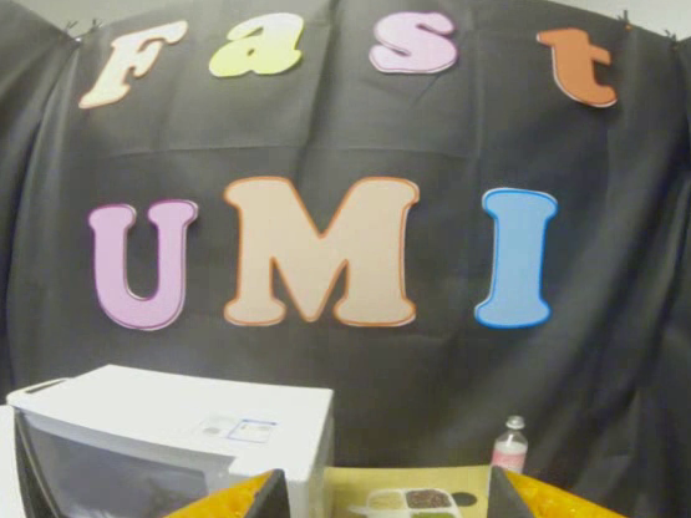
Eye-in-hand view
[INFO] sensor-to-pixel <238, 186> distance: 741 mm
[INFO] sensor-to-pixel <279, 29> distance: 773 mm
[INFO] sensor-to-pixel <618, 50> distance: 671 mm
